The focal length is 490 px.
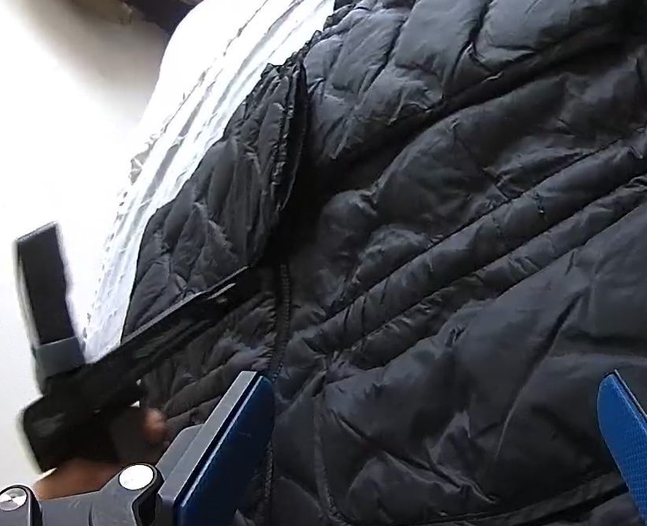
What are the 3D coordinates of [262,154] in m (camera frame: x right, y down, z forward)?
(-0.048, -0.081, 0.360)

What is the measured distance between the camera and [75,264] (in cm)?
163.6

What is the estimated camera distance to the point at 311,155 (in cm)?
32.5

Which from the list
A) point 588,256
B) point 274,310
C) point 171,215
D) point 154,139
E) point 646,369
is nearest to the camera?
point 646,369

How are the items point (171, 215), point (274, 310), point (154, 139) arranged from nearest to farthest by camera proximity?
point (274, 310), point (171, 215), point (154, 139)

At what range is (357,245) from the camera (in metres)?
0.268

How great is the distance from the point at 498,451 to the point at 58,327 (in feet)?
0.716

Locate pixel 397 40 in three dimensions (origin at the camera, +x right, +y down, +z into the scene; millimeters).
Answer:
(43, -144, 288)

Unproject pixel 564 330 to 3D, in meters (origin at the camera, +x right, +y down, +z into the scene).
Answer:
(0.073, 0.022, 0.134)

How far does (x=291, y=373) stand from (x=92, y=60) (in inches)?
88.23

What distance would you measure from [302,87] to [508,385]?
281mm

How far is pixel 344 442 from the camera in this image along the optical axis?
203 mm

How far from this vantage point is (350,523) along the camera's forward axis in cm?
18.9

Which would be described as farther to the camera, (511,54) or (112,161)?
(112,161)

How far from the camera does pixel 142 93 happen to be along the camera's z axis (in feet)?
6.945

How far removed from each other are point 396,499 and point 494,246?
4.32 inches

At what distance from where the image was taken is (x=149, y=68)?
7.191 feet

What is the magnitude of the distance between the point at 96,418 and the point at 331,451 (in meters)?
0.121

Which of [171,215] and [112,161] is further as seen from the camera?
[112,161]

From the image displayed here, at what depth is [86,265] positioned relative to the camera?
167.0cm

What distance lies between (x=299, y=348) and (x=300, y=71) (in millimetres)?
213

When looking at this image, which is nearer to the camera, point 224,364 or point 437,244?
point 437,244

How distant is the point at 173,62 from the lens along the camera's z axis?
128.4 cm
